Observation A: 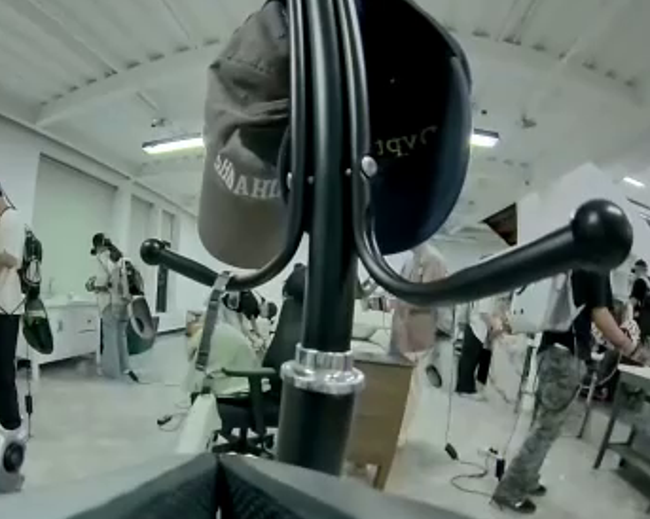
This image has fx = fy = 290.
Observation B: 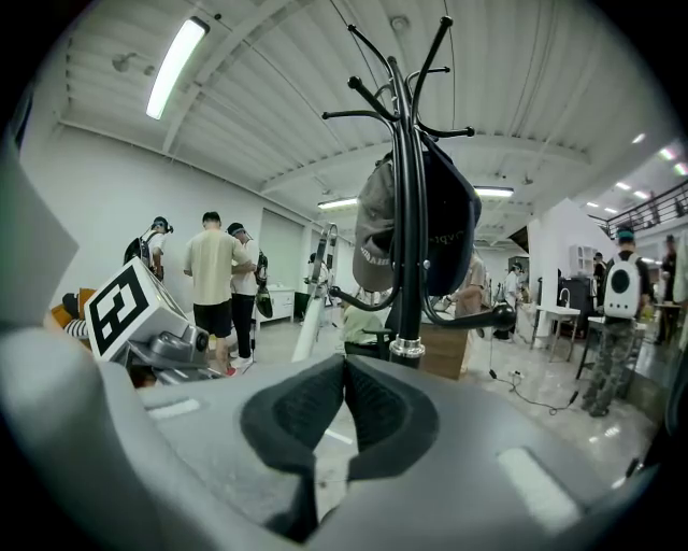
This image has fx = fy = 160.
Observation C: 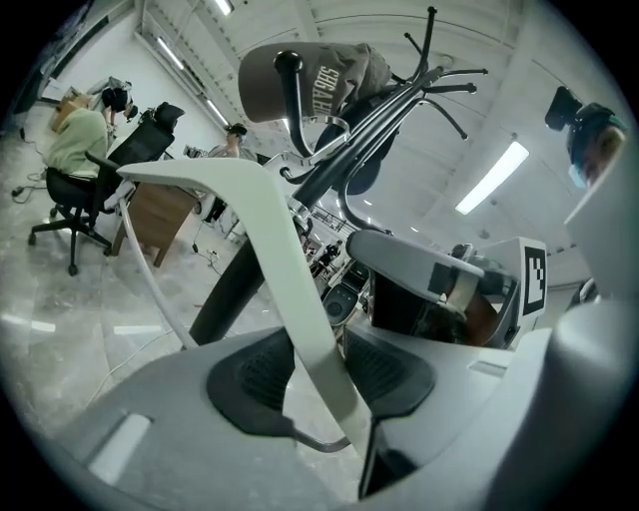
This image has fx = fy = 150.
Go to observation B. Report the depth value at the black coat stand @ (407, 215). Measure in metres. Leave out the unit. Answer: 0.23
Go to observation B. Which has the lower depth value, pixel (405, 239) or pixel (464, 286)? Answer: pixel (405, 239)
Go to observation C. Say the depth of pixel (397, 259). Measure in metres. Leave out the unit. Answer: 0.09
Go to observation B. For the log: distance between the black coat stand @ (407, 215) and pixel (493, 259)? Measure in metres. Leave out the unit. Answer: 5.82
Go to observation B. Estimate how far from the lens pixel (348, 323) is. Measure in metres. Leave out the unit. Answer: 1.66
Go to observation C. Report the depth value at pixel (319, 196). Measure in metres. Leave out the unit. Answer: 0.19
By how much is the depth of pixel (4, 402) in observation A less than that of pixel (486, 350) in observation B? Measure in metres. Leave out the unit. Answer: 1.30
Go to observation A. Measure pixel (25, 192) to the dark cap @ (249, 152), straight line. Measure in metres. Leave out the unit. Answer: 3.55
